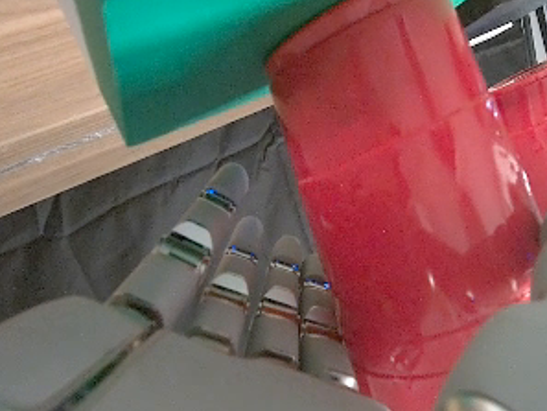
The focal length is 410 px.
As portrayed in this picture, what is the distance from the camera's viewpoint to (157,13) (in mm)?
80

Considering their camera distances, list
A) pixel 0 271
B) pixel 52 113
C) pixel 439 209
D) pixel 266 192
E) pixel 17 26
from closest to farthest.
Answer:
pixel 439 209 < pixel 17 26 < pixel 52 113 < pixel 0 271 < pixel 266 192

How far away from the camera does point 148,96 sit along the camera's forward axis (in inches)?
4.68

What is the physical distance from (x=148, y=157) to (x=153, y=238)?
0.425 feet

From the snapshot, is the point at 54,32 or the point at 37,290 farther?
the point at 37,290

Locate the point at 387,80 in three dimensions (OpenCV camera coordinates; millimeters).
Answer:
(28, -27, 100)

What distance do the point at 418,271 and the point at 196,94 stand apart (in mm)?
87

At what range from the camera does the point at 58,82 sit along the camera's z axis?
312 millimetres

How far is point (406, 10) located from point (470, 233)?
0.170 feet

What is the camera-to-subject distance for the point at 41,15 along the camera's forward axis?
9.09 inches

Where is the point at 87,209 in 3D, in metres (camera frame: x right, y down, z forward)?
(-0.299, 0.011, 0.722)

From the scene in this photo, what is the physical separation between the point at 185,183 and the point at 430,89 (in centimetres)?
70.3

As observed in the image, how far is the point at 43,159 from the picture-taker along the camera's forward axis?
477mm

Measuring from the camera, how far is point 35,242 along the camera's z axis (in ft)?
2.286

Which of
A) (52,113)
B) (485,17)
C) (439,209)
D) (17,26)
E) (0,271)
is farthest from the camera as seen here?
(0,271)

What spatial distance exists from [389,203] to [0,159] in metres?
0.421

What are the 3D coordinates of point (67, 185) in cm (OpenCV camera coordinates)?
(-30.8, -2.3, 67.7)

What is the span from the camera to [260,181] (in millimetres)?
820

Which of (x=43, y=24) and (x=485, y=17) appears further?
(x=485, y=17)

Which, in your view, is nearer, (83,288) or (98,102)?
(98,102)

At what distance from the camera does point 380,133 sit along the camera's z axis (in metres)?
0.101

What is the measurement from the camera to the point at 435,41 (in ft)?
0.325

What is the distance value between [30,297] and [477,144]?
2.447 feet
